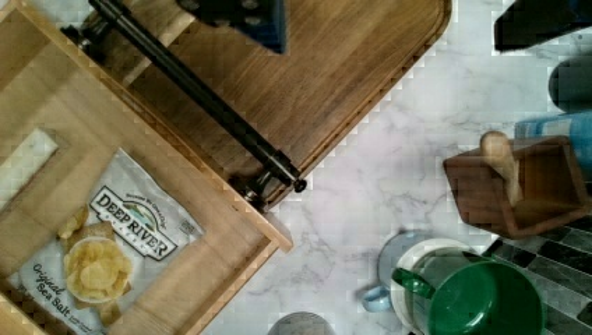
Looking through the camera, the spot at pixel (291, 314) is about 0.54 m away.
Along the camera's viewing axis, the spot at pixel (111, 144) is 0.49 m out.
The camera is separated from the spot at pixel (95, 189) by 0.47 m.
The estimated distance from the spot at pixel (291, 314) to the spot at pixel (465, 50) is 0.40 m.
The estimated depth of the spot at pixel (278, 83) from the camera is 0.52 m.
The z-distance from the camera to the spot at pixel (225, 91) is 0.52 m.
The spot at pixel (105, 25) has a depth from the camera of 0.45 m.
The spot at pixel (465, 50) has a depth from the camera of 0.55 m.
